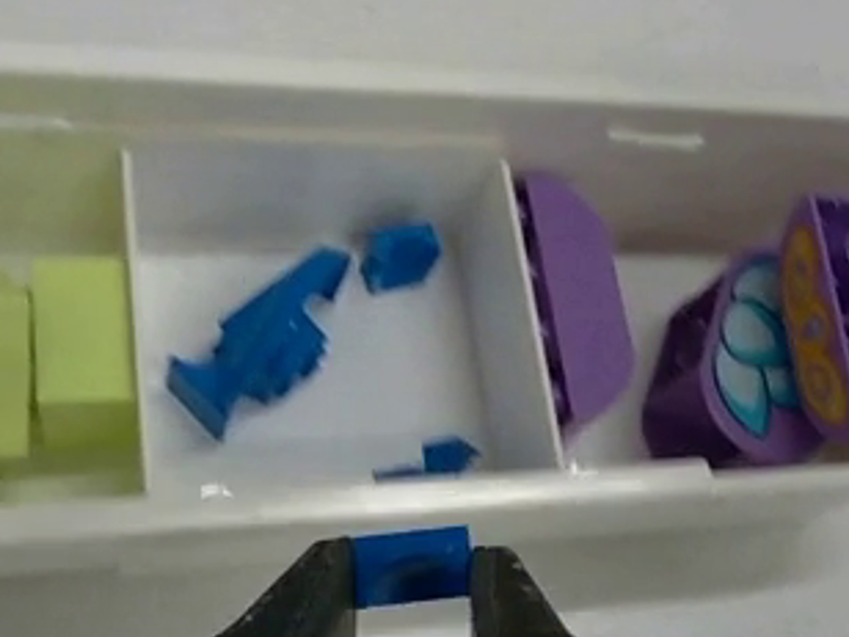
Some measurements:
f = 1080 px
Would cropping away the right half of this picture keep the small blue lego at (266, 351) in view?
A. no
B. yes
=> B
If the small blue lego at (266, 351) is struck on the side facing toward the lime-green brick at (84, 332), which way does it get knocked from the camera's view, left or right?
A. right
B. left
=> A
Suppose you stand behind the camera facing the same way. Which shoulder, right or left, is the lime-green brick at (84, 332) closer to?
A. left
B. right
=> A
